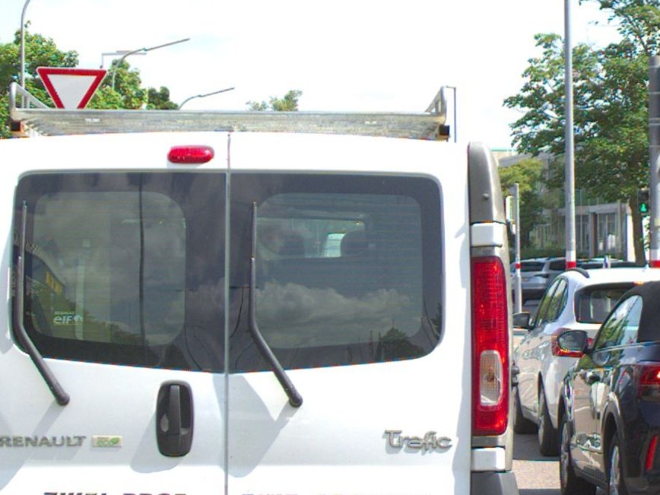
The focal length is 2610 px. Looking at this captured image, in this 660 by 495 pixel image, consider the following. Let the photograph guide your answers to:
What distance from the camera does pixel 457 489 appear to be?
805 centimetres

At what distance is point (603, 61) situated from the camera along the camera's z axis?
7420cm

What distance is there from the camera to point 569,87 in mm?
74425

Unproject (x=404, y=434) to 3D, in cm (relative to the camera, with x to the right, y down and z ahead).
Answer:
(23, 57, 804)

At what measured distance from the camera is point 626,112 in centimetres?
7521

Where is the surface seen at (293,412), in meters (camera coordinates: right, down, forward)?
(-0.11, 0.50, 7.97)

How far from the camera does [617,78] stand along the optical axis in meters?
74.0

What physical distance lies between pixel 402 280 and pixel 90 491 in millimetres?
2574

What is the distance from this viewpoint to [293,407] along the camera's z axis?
8094 mm

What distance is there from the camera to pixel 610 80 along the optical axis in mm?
73917

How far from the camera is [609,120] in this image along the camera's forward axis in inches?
2961

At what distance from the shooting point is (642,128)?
239ft

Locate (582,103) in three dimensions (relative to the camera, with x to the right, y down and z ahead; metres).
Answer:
(7.35, -4.14, 75.89)
